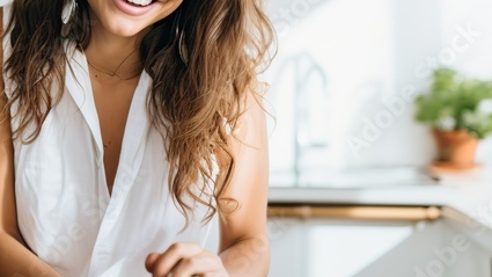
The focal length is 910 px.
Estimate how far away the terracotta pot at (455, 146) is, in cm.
306.1
